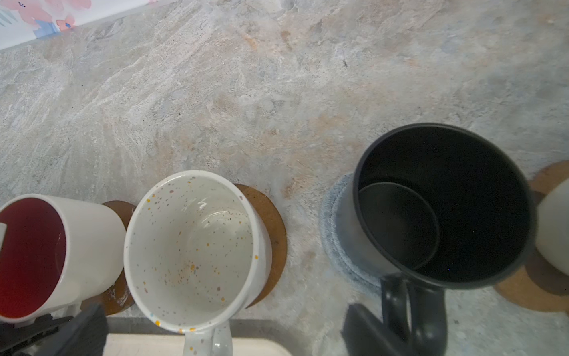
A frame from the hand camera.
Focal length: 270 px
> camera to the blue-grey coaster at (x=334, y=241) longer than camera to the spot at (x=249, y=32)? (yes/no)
No.
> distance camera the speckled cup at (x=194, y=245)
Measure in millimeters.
243 mm.
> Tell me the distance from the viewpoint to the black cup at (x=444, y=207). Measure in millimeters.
234 mm.
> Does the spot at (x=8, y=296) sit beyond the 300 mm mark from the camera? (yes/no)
No.
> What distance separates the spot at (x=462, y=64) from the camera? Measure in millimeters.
298 mm.
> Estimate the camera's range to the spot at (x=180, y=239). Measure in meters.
0.231 m.
